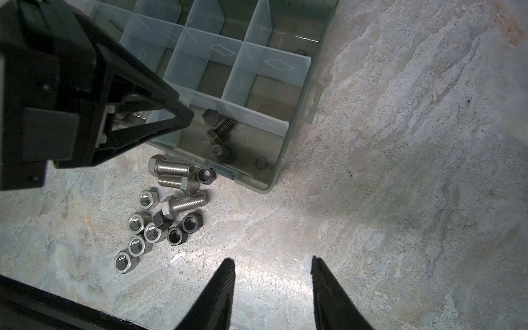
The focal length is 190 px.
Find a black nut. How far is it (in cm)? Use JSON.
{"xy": [193, 220], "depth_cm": 23.5}
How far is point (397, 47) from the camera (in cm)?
22.6
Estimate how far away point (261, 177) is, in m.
0.23
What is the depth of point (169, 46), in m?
0.27
